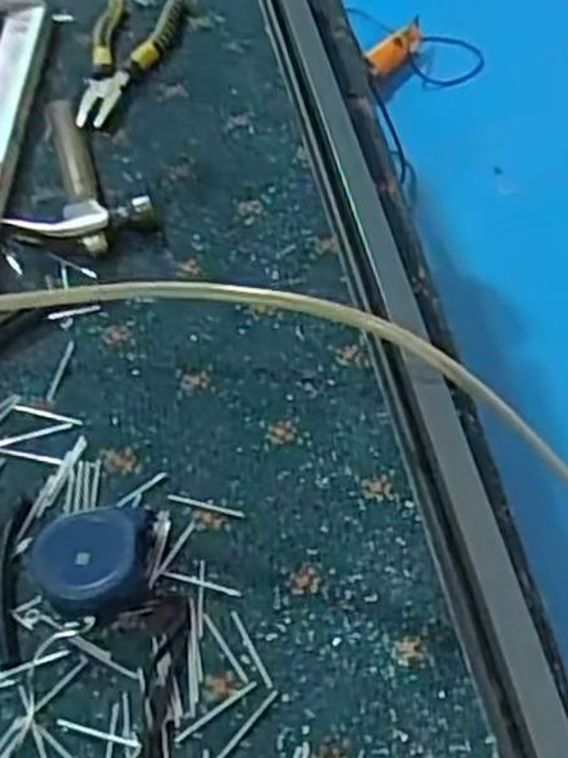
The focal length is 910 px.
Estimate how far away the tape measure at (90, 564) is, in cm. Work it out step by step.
Edges: (26, 564), (148, 564)
True size ≈ 7.2 cm
Size in the image = 148 − 26 = 122 px
Distance from the camera = focal length × true size ÷ size in the image = 910 × 7.2 ÷ 122 = 53.7 cm
